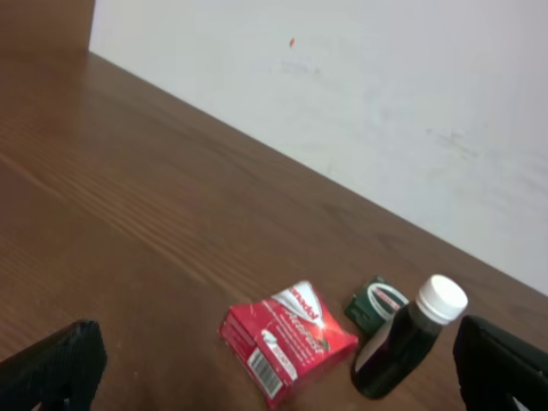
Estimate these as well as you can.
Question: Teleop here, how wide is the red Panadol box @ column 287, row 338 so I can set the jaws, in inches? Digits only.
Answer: 3.3

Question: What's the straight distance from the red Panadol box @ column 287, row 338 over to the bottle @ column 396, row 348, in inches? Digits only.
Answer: 3.3

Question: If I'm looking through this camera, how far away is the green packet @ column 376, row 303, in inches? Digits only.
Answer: 14.2

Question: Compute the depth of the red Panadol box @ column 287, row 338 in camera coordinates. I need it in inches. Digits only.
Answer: 10.6

